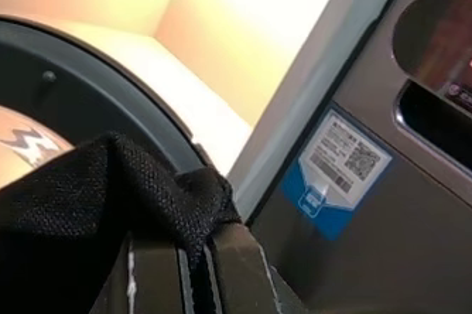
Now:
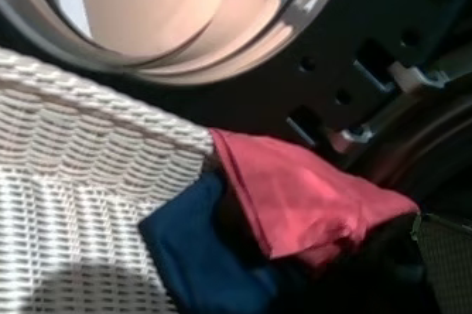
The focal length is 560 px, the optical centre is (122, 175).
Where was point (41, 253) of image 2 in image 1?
out of view
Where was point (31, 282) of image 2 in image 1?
out of view
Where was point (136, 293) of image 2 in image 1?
out of view
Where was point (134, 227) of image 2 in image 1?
out of view
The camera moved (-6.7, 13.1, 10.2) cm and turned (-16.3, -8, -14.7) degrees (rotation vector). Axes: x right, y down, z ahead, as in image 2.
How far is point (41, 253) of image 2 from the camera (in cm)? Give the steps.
Same point in image 1: out of view, so can't triangulate
Depth: about 31.3 cm
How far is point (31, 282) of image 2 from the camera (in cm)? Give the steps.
Same point in image 1: out of view, so can't triangulate
Depth: about 30.0 cm
